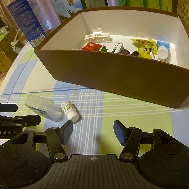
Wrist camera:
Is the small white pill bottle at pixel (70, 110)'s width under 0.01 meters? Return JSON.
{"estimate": false}
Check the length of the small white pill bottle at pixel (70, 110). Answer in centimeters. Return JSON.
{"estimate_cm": 5.2}
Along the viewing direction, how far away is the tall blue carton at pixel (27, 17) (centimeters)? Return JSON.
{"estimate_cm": 35.3}
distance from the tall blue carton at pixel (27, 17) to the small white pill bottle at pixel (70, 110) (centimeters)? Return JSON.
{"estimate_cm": 44.9}
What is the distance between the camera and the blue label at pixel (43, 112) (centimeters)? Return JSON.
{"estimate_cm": 23.6}
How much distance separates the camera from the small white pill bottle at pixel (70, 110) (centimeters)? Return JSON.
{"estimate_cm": 24.2}
